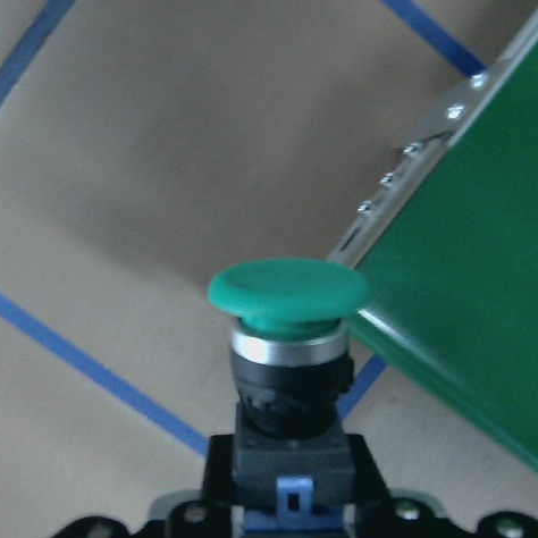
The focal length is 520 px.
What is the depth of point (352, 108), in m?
0.269
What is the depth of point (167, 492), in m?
0.293
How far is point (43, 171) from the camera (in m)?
0.265
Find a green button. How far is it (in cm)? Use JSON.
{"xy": [286, 300], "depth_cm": 12.6}
